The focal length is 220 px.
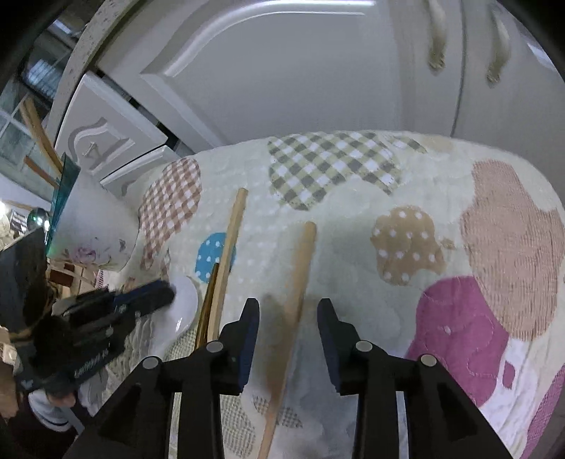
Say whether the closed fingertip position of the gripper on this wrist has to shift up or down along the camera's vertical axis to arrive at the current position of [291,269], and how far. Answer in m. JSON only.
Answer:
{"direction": "up", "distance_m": 0.024}

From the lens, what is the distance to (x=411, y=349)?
98 mm

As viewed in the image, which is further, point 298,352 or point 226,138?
point 226,138

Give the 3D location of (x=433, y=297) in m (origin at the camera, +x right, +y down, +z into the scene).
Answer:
(0.085, 0.027, 0.102)

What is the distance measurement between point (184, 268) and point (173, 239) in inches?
1.57

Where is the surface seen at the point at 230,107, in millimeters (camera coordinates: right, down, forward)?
(-78, -201, 252)

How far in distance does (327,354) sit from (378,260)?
6.5 cm

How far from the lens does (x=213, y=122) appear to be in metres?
0.284

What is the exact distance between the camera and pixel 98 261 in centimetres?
19.3

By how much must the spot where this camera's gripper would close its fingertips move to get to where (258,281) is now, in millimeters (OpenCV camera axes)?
(-19, -15, 18)

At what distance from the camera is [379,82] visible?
170mm

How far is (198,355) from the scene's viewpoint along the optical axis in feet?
0.232

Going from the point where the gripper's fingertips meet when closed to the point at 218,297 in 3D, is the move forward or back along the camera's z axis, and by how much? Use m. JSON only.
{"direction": "forward", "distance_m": 0.020}

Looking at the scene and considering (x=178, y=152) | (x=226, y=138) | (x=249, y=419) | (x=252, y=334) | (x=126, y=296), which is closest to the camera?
(x=252, y=334)

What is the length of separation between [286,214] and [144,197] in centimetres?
23.0

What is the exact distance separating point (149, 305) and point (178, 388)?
0.384 ft

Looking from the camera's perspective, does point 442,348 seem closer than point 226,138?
Yes

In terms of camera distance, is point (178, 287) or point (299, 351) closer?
point (299, 351)

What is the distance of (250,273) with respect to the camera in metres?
0.151

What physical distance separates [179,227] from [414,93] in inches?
11.67

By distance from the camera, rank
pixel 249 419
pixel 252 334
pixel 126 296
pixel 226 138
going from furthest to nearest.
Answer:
pixel 226 138
pixel 126 296
pixel 249 419
pixel 252 334

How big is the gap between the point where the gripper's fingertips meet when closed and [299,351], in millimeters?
26

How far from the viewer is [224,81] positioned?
20.4 centimetres

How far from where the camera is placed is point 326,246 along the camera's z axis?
0.447ft

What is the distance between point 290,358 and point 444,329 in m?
0.094

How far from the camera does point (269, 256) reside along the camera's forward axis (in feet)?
0.490

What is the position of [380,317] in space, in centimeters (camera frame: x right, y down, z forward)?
(5.4, 3.8, 11.1)
